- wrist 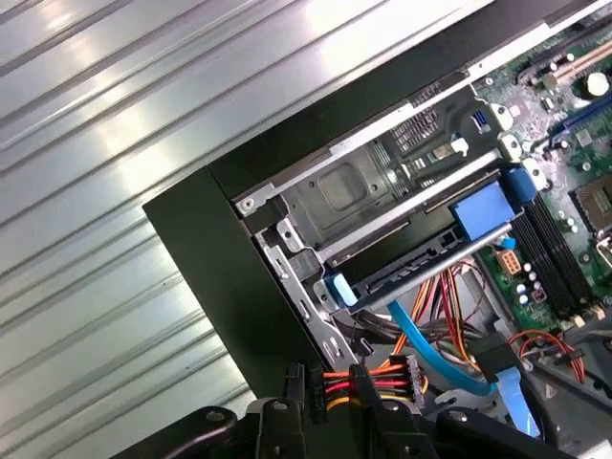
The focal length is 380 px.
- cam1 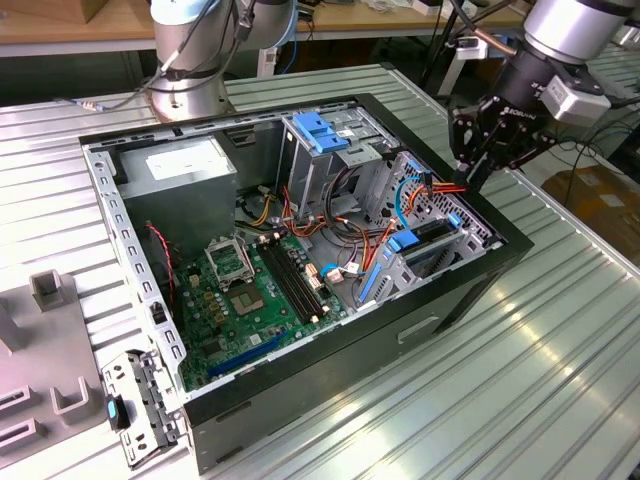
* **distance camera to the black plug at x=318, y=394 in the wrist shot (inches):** 5.9
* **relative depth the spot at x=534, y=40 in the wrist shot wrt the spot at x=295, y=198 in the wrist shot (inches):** -6.4
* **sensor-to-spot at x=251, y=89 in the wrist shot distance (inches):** 13.5
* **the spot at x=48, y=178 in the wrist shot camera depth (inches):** 13.4
